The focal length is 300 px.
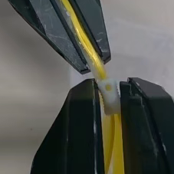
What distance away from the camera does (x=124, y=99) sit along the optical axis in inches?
3.23

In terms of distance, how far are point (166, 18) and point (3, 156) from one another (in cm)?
21.8

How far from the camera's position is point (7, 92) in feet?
0.577

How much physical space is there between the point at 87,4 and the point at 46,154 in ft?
0.217

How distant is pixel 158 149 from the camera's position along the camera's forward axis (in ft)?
0.216

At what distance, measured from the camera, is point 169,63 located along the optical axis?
10.63 inches

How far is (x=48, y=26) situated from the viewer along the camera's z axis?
112mm

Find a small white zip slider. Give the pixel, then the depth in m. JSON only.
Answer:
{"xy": [108, 88], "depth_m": 0.093}

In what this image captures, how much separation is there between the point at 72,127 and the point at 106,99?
2.5cm

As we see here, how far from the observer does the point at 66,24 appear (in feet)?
0.366

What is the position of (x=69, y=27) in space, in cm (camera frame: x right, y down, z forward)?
(-0.7, -2.2, 11.1)

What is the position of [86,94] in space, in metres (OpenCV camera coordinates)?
(0.000, 0.002, 0.081)

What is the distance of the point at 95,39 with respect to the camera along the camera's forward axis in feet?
0.370

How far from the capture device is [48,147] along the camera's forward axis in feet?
0.223

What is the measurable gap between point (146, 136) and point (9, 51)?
138mm
